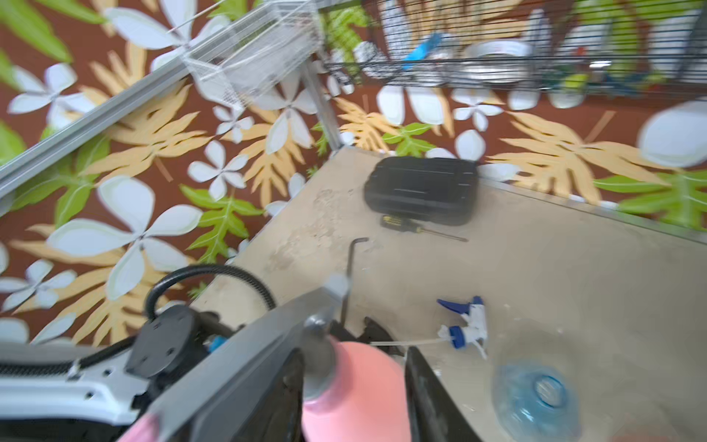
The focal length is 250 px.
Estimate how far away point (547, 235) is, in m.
0.464
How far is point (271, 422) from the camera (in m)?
0.062
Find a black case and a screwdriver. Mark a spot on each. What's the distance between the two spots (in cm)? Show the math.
Black case: at (425, 189), depth ≈ 53.5 cm
Screwdriver: at (394, 223), depth ≈ 57.0 cm
Offset in the image plane ≈ 9.3 cm
Depth offset = 57.0 - 53.5 = 3.5 cm
Total distance = √(offset in the image plane² + depth offset²) = √(9.3² + 3.5²) = 9.9 cm
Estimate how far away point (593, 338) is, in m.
0.356
